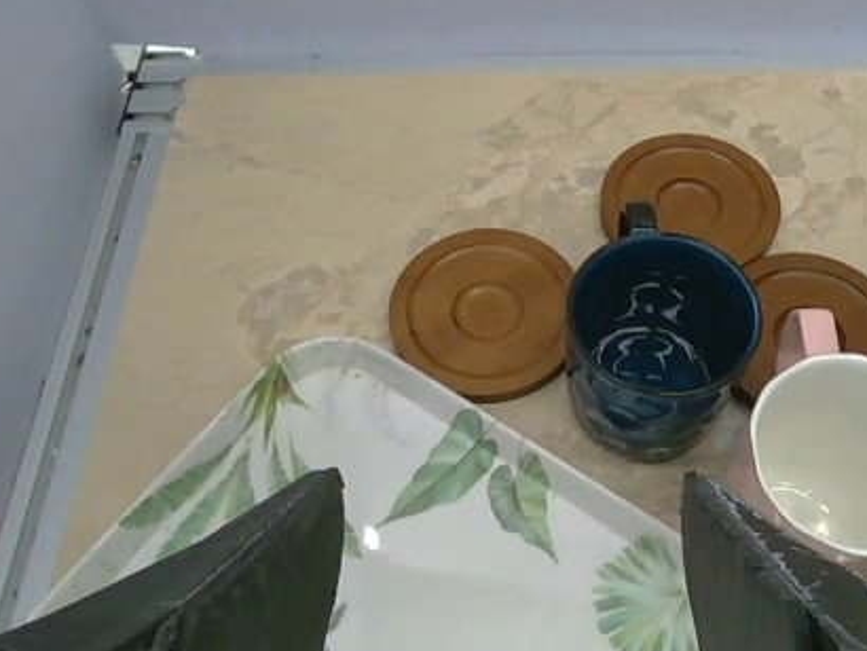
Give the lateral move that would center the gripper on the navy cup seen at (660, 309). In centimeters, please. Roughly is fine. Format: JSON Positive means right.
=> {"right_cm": 6}
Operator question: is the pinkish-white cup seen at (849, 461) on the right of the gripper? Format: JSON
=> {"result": true}
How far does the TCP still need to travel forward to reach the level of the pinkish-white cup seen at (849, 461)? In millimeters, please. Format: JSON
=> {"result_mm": 119}
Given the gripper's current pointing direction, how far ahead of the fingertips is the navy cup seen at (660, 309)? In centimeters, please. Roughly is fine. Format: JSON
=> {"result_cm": 22}
